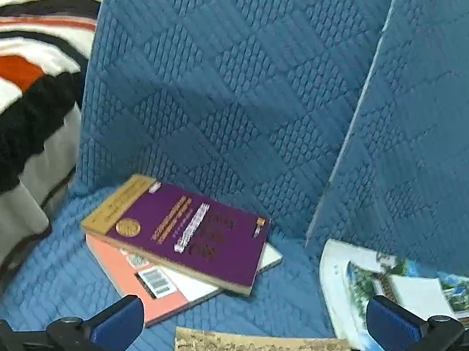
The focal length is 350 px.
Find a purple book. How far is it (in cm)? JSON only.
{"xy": [182, 230], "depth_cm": 44.1}
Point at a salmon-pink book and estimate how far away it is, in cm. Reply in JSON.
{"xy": [164, 290], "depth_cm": 36.6}
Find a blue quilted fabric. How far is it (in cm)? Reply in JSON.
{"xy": [453, 111], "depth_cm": 39.8}
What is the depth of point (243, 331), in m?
0.366
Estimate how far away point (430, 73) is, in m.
0.379
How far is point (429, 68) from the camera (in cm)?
37.6
